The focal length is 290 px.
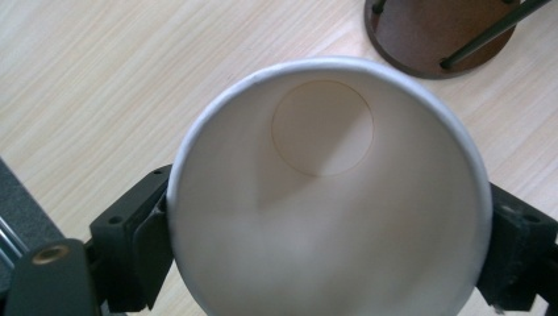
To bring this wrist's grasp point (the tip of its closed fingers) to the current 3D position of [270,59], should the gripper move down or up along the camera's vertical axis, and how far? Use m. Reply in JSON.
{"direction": "up", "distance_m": 0.086}

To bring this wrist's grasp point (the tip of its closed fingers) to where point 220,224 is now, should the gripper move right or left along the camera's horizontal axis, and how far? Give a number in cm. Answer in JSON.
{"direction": "left", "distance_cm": 2.8}

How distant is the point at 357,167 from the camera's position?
13.7cm

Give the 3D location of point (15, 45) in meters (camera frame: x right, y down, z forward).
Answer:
(-0.234, -0.100, 0.252)

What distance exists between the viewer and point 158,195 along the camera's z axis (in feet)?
0.241

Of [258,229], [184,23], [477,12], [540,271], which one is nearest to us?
[540,271]

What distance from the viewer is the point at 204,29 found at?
0.235 metres

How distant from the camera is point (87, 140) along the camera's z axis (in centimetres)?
23.8

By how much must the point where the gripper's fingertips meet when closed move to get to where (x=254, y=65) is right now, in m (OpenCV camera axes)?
(-0.029, -0.082, 0.116)

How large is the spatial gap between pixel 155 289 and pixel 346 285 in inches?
2.22

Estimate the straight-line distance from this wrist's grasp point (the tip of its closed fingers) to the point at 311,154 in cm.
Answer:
3.3

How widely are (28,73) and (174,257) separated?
0.277 meters

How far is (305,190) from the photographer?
0.441 ft

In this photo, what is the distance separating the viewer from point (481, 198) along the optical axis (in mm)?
65

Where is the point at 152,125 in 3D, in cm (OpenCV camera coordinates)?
(-10.4, -2.7, 23.3)

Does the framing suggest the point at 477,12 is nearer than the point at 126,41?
Yes

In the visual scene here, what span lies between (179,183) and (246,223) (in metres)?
0.035

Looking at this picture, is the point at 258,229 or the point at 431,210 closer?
the point at 431,210

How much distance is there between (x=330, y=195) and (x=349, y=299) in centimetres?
5.0

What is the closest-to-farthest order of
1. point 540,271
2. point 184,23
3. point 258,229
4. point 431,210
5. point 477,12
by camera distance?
1. point 540,271
2. point 431,210
3. point 258,229
4. point 477,12
5. point 184,23

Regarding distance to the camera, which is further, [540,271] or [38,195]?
[38,195]

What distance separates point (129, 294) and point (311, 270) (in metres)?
0.056

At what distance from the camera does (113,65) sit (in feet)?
0.787

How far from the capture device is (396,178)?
9.9 cm

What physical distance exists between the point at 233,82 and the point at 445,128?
0.625 feet

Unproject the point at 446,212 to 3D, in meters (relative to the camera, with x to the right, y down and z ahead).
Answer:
(0.045, 0.015, 0.076)

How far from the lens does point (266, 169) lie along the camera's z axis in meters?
0.127
